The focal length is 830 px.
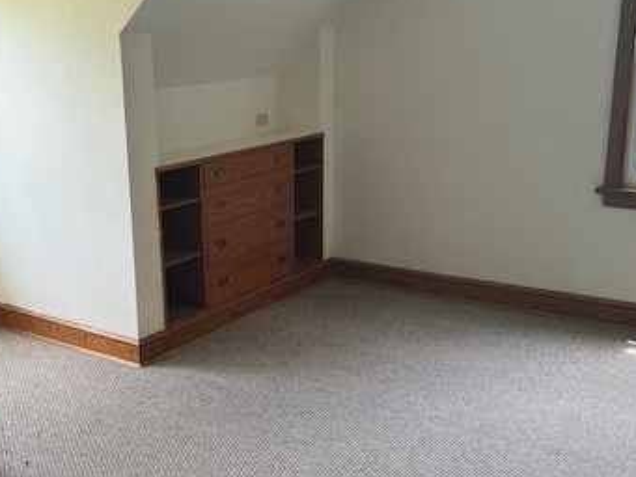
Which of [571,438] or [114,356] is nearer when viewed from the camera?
[571,438]

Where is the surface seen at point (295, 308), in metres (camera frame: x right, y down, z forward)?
(-0.12, 0.38, 4.47)

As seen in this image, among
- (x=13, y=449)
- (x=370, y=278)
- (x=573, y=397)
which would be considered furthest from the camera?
(x=370, y=278)

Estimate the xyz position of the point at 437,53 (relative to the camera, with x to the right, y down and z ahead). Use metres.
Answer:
(0.60, -0.96, 4.44)

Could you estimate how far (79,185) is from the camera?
12.0 ft

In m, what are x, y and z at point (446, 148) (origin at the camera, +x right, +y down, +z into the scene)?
(0.67, -0.47, 4.53)

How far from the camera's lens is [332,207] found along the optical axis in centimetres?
495

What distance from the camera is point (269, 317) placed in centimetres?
431

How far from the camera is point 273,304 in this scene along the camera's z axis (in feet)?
14.7

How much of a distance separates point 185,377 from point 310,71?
196cm

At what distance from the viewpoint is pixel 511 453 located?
2.96 meters

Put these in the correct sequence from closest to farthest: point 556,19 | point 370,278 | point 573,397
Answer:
point 573,397 → point 556,19 → point 370,278

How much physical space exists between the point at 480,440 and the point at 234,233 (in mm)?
1677

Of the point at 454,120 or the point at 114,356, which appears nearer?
the point at 114,356

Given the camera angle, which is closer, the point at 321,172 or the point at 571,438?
the point at 571,438

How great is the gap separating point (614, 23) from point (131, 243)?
2387mm

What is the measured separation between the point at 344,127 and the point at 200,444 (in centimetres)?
237

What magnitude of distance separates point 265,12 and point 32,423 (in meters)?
2.21

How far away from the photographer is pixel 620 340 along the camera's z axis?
405cm

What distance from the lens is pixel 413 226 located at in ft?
15.5

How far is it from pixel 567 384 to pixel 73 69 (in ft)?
8.08

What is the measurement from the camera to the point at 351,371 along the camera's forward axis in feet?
11.9

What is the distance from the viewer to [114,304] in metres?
3.70
